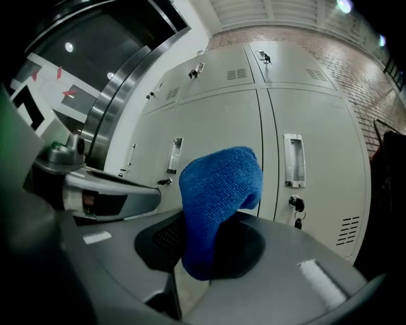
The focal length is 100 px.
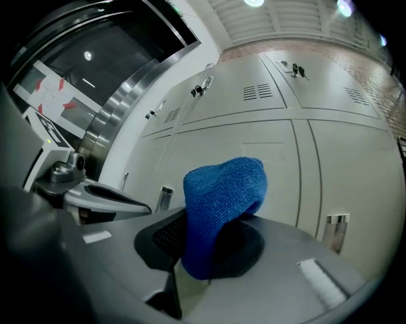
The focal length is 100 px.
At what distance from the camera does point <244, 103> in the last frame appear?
It's about 183 mm away.
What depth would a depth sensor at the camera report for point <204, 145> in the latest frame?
The depth is 192 mm.
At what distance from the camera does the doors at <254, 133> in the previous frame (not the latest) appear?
Depth: 188 mm.
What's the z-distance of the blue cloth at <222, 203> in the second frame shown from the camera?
Roughly 69 mm.
